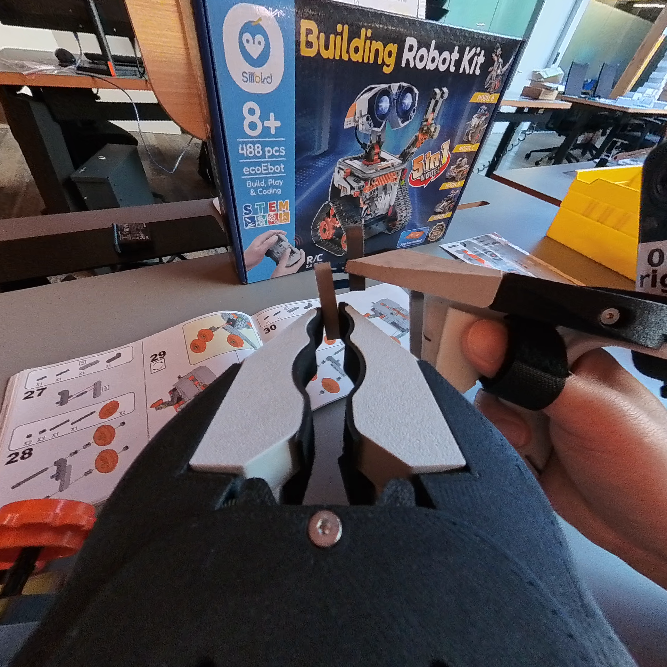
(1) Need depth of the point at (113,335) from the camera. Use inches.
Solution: It's 10.0 inches away.
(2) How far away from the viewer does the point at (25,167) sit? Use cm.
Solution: Around 223.1 centimetres.
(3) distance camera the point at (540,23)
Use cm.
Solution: It's about 434.0 centimetres away.
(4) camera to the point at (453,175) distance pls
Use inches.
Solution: That's 14.2 inches.
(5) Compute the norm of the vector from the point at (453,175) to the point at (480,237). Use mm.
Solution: 147 millimetres
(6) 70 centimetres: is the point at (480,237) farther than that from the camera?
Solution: Nope
